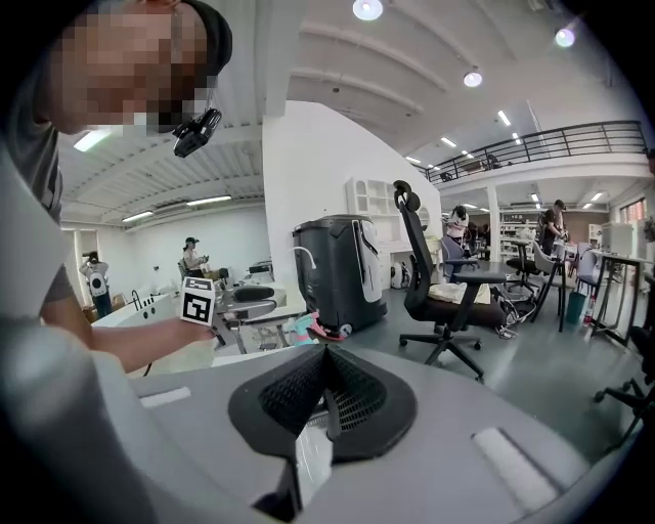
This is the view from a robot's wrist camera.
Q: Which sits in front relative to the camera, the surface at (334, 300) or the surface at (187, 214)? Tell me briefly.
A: The surface at (334, 300) sits closer.
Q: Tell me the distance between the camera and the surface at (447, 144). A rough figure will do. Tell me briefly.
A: Around 4.8 m.
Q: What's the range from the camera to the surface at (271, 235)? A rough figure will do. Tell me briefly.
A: Somewhere near 1.6 m.
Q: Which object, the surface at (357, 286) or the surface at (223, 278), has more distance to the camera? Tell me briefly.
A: The surface at (223, 278) is farther.
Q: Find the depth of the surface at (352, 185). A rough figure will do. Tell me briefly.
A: It's about 2.5 m away.
